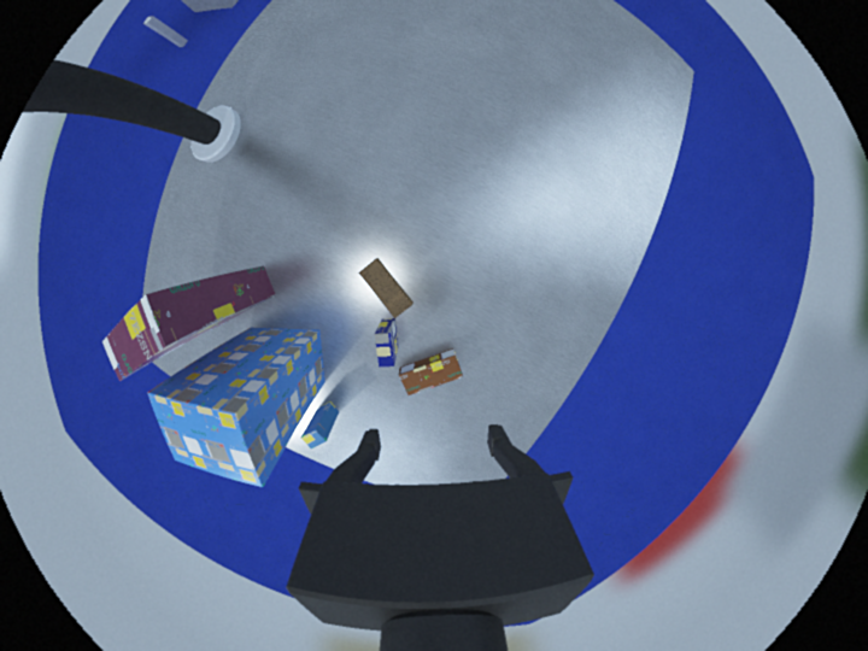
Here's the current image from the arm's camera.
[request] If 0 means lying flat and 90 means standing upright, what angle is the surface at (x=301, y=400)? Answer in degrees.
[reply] 90
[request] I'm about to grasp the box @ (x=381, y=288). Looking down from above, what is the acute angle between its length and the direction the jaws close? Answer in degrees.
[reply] 55
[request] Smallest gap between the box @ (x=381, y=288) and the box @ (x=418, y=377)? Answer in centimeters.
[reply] 7.1
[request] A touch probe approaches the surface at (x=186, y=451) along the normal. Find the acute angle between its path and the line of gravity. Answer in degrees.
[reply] 0
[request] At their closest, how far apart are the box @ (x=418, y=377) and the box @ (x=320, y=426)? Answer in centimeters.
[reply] 11.7
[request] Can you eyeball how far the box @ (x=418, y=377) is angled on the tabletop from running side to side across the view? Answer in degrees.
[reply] 20
